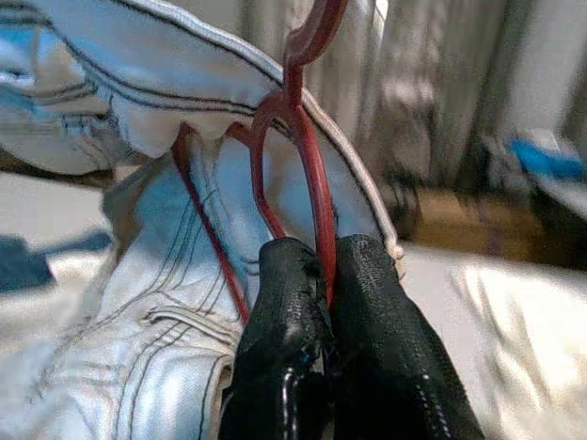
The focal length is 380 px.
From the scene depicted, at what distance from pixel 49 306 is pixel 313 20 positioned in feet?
1.23

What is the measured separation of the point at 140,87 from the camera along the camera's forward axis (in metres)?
0.14

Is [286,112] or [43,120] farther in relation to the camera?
[43,120]

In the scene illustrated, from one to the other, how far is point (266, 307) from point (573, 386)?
45.4cm

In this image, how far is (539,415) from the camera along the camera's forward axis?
353 millimetres

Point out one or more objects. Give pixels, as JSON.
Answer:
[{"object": "thin red hanger", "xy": [309, 133]}]

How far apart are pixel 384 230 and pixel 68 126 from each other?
0.19m

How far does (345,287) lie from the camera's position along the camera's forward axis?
73 mm

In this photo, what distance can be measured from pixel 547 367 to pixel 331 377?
453mm

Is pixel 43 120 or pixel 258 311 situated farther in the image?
pixel 43 120

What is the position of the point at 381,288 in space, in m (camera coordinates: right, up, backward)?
(0.016, -0.012, -0.070)

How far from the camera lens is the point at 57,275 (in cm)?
42.1

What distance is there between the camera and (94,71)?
0.14m

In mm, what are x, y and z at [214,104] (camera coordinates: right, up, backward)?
(-29, 41, -136)

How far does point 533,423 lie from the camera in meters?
0.35

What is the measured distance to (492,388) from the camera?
40.5cm

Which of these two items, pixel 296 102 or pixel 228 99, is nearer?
pixel 296 102

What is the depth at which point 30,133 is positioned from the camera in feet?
0.69
